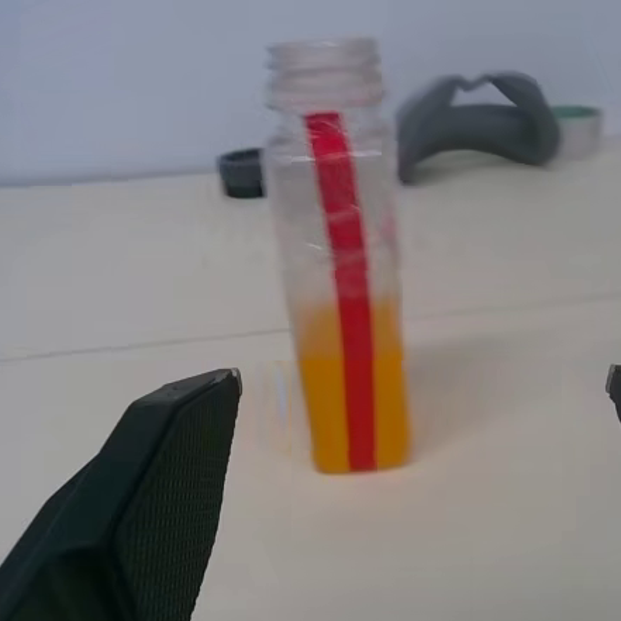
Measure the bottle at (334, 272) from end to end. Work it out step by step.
Actual size ≈ 15.4 cm
Edges: (323, 41), (345, 471)
Size in the image = √((345 − 323)² + (471 − 41)²) = 431 px
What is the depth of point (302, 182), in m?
0.17
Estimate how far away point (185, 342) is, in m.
0.31
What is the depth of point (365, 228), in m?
0.17
